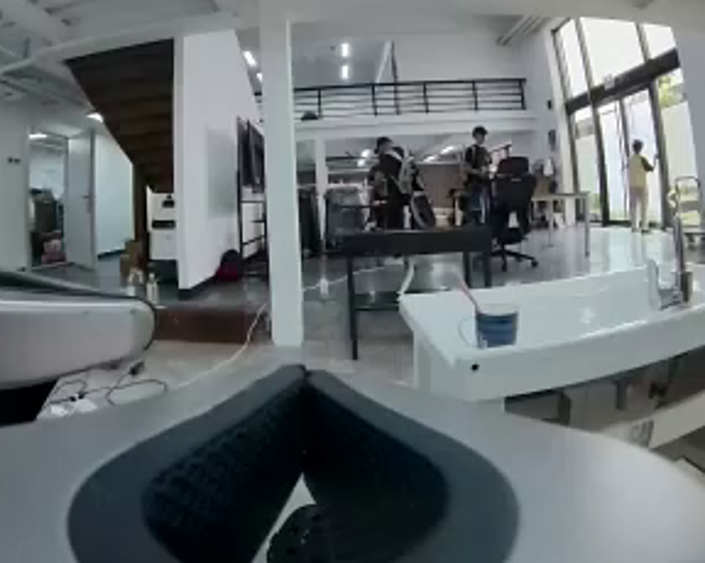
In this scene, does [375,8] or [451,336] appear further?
[375,8]

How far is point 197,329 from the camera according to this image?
108.89 inches

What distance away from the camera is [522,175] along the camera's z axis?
3263 mm

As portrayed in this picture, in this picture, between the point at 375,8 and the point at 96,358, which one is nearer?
the point at 96,358

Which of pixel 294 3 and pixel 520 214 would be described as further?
pixel 520 214

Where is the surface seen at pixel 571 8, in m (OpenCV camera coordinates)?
(1.947, -2.152, 2.354)

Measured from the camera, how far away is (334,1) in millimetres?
2265

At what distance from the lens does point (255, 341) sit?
280.1 centimetres

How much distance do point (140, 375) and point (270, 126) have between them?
193.5 cm

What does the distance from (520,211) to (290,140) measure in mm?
2317

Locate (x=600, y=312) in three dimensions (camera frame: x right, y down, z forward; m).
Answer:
(0.693, 0.112, 0.975)

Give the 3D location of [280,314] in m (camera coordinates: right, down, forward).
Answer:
(-0.533, 0.256, 2.762)

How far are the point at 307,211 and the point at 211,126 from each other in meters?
1.971

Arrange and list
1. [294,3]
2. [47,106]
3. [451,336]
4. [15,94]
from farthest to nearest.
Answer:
[47,106]
[15,94]
[294,3]
[451,336]

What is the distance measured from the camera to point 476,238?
2.378 meters

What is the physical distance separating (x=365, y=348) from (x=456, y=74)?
4445 mm

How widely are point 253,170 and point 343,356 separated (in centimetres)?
202.4

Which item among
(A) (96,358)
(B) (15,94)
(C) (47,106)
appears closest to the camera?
(A) (96,358)

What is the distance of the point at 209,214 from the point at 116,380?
1.797 m

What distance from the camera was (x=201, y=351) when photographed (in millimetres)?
2633

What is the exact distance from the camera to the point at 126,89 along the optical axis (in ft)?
9.785

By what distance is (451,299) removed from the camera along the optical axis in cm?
99.4

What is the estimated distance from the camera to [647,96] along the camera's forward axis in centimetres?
409.4
